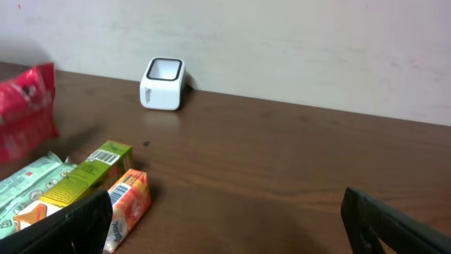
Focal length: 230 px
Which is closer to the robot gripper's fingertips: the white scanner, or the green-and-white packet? green-and-white packet
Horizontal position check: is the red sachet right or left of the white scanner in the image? left
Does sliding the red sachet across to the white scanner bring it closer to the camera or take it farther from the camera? farther
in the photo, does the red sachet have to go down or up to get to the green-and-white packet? down
